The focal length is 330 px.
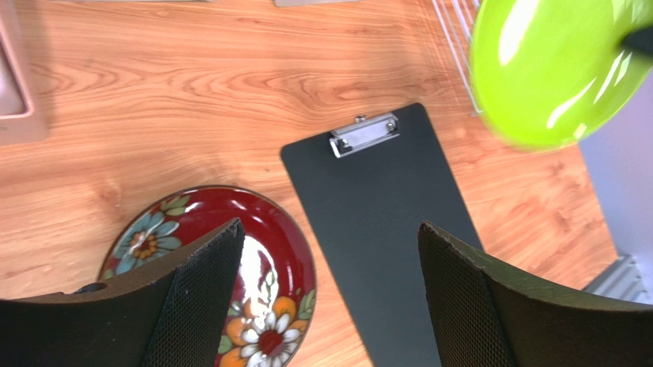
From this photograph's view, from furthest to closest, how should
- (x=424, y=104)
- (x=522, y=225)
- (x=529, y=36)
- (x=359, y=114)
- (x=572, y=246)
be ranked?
(x=572, y=246)
(x=522, y=225)
(x=424, y=104)
(x=359, y=114)
(x=529, y=36)

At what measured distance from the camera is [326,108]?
1.167ft

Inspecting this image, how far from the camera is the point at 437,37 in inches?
19.16

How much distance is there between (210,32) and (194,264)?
0.277m

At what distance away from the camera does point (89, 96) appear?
246mm

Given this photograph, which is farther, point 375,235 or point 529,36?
point 375,235

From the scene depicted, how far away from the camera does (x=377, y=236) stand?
0.351m

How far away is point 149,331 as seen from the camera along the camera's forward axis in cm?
7.3

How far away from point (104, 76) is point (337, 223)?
0.232 meters

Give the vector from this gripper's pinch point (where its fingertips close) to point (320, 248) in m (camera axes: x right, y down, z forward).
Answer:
(-0.010, 0.040, 0.166)

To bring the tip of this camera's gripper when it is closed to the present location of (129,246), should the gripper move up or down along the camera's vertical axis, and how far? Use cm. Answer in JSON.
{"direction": "down", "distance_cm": 2.2}

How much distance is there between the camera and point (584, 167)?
0.643 metres

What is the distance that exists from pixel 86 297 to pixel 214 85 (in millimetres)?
267

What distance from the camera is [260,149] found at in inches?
12.10

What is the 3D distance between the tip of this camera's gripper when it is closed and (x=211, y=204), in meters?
0.145

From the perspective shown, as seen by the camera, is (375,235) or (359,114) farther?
(359,114)

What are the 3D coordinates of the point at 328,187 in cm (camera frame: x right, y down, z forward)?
(-0.2, 0.1, 33.4)

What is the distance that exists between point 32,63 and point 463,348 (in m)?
0.315

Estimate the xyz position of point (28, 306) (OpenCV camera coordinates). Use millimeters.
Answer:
(-40, 16, 44)

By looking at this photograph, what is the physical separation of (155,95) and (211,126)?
0.049 metres

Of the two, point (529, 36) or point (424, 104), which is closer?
point (529, 36)

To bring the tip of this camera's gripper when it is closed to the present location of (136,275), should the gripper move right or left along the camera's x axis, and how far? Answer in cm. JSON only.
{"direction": "left", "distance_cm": 4.9}

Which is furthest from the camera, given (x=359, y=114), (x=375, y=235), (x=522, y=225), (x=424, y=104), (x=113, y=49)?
(x=522, y=225)

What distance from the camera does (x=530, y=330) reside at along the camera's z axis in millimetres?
65

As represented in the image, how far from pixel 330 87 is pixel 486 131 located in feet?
0.898

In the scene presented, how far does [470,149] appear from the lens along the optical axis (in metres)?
0.469

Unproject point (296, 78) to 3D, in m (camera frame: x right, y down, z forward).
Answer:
(-0.036, -0.113, 0.344)
